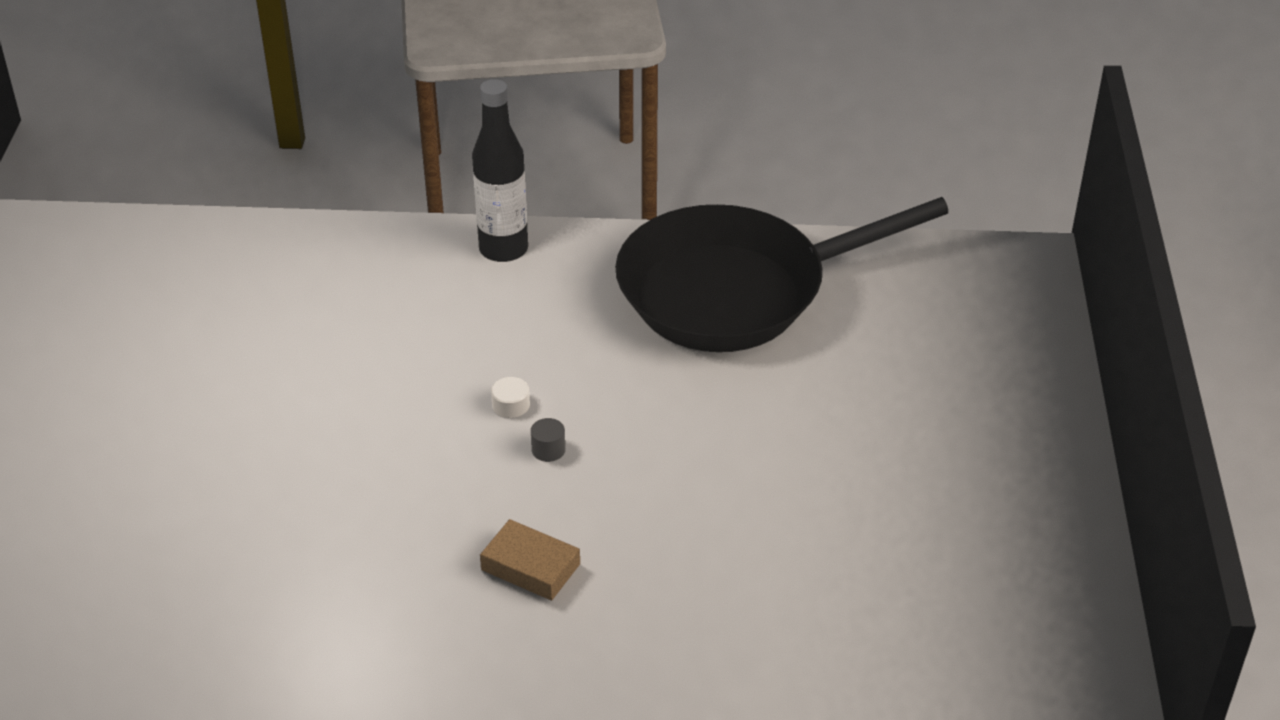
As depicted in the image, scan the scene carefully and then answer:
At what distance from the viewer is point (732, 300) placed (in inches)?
87.71

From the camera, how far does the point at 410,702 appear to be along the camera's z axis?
1803 mm

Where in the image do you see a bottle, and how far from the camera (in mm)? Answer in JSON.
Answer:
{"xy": [499, 180], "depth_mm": 2204}

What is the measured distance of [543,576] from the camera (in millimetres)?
1886

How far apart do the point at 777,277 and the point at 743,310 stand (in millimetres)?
73

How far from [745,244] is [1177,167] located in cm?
170.5

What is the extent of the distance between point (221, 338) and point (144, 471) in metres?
0.218

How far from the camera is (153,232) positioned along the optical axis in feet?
7.640

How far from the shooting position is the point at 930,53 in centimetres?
401.0

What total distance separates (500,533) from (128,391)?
1.603ft

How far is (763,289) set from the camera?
2.242 m

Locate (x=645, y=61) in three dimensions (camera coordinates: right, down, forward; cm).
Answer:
(0.9, -49.9, 318.8)

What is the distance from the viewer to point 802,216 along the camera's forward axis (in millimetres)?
3601

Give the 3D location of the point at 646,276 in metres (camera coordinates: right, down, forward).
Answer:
(0.008, -0.099, 2.260)

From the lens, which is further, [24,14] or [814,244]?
[24,14]

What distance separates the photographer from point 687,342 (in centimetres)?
215.4

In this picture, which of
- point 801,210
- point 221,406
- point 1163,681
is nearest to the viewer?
point 1163,681

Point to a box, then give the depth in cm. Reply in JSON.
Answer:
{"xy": [530, 559], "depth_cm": 190.3}

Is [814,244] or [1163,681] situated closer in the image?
[1163,681]
